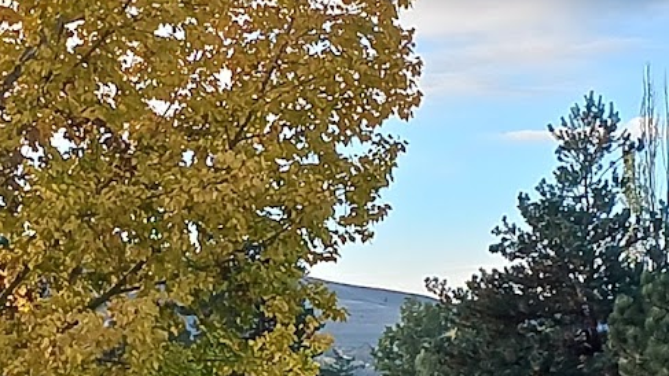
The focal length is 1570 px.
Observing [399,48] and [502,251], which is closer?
[399,48]

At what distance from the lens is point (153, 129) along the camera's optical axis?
9.68 m

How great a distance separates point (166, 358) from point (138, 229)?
1.01 metres

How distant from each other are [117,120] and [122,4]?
26.8 inches

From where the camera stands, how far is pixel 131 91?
31.1 feet

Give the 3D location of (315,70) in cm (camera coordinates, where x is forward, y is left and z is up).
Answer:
(1023, 13, 76)

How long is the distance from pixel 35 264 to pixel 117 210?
663 mm

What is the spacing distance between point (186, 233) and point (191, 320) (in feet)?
4.71

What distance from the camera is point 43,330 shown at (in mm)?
9149

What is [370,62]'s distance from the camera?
10.5 metres

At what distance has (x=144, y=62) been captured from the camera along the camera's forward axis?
971 cm

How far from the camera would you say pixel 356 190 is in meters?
10.5

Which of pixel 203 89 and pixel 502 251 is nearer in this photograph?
pixel 203 89

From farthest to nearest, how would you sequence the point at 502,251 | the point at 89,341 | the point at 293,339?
the point at 502,251 > the point at 293,339 > the point at 89,341

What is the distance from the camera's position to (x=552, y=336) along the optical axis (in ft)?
84.0

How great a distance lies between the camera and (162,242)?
9.42m

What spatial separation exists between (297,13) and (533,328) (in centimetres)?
1600

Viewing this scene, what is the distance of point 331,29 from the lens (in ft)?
34.7

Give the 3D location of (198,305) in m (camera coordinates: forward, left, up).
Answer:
(10.10, 0.88, -0.76)

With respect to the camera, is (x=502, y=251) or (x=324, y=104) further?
(x=502, y=251)

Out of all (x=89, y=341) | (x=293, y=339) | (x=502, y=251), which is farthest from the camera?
(x=502, y=251)

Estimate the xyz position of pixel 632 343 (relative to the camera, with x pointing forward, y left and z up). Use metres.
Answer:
(18.88, -3.58, -1.87)

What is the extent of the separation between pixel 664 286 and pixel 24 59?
10820mm
